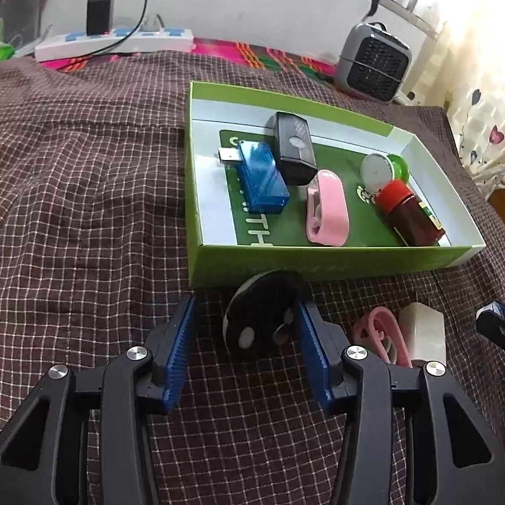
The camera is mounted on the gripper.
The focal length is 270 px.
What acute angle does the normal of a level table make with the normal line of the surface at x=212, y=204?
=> 2°
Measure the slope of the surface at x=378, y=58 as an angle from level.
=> 85°
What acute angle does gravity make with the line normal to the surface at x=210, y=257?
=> 90°
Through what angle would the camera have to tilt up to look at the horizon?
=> 55°
